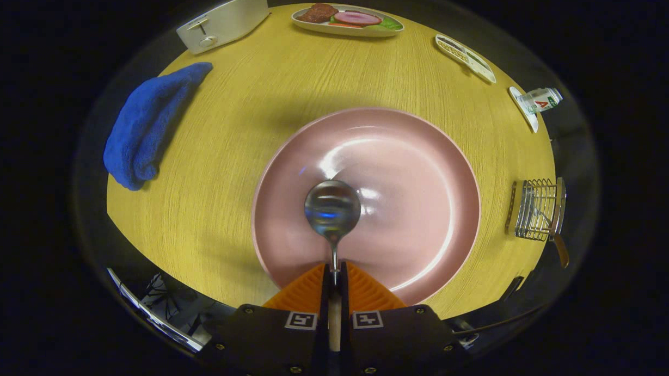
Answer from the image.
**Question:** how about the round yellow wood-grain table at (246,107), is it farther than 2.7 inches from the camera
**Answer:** Yep

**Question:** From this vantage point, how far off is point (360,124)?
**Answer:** Roughly 5.7 inches

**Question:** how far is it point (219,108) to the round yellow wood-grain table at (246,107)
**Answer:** Roughly 1.6 inches

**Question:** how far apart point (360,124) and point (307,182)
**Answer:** Roughly 2.8 inches

